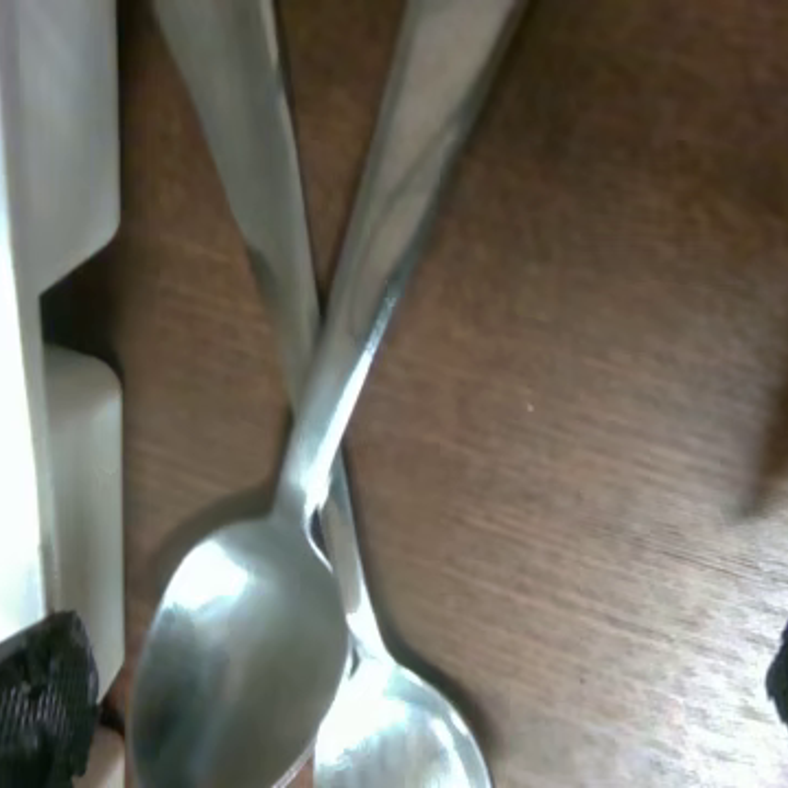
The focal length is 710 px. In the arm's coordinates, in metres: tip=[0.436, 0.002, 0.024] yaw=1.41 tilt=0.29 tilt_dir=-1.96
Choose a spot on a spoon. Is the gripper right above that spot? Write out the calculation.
Spoon: at (392, 736)
Where the gripper would land: (485, 527)
Gap right in the image ~ -0.017 m
Gap up in the image ~ -0.050 m
Image right, in the arm's axes = (cos(yaw), sin(yaw)) = (cos(1.41), sin(1.41)) = (0.160, 0.987)
Image up, in the arm's axes = (-sin(yaw), cos(yaw)) = (-0.987, 0.160)
Move = gap right * image right + gap up * image up = -0.017 * (0.160, 0.987) + (-0.050) * (-0.987, 0.160) = (0.047, -0.025) m
Target = tip + move = (0.436, 0.002) + (0.047, -0.025) = (0.483, -0.023) m
Distance to move = sqrt(0.047**2 + (-0.025)**2) = 0.053 m
Lined up (within 0.02 m)? 0.053 >= 0.02, so no
